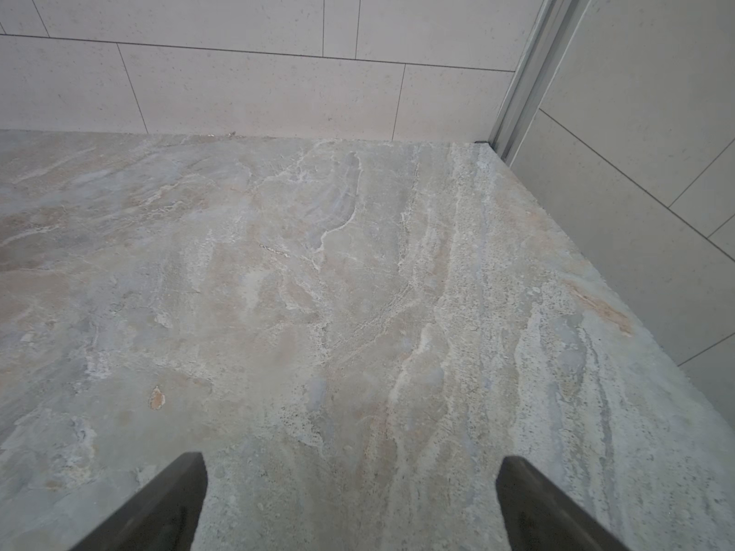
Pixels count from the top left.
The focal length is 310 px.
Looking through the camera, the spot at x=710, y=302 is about 25.2 cm away.
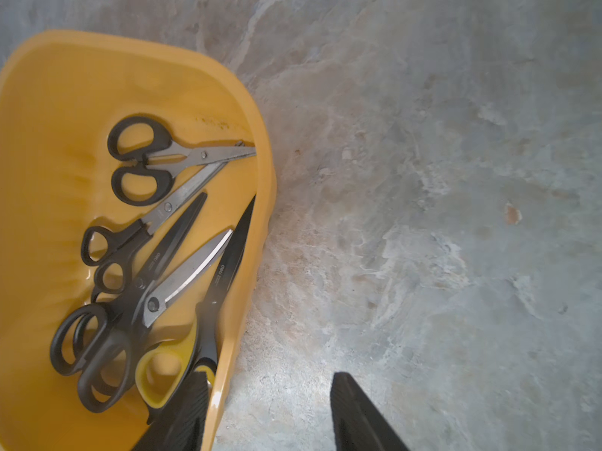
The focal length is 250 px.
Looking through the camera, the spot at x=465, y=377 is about 16.5 cm away.
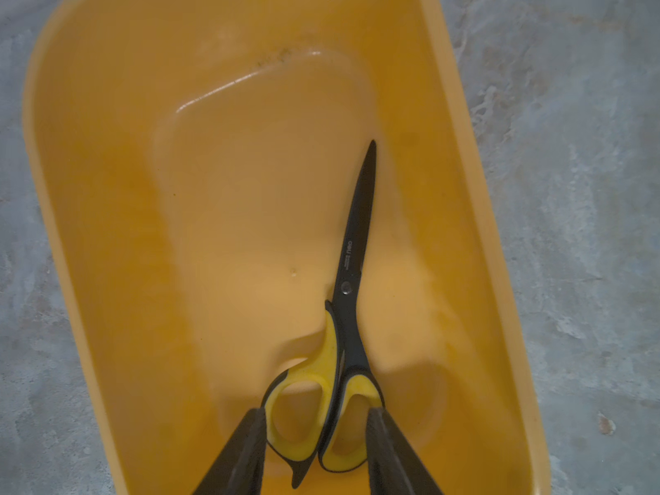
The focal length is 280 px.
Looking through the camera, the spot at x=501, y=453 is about 10.8 cm away.
